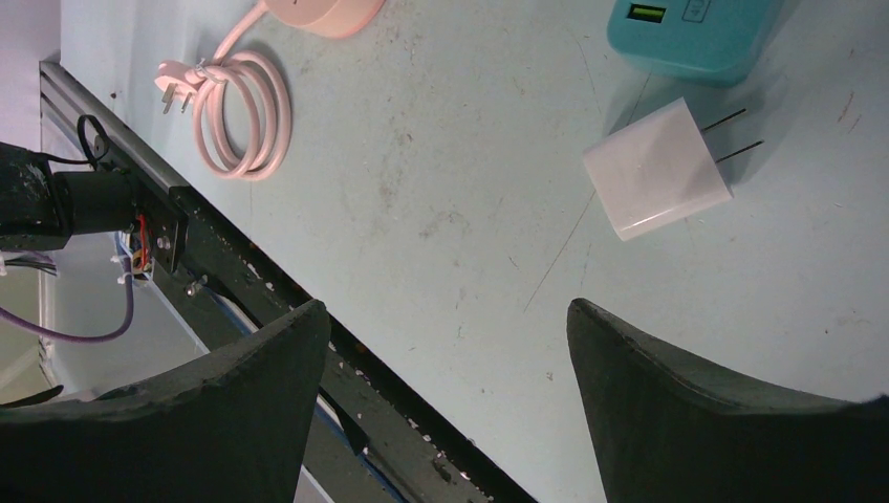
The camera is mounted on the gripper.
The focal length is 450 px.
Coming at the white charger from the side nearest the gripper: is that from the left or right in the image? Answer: left
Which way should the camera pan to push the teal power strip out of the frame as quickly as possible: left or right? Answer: left
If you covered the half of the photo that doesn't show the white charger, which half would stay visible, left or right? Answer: right
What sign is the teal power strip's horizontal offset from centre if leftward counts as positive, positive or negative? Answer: negative
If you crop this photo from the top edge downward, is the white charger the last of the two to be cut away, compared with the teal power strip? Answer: yes
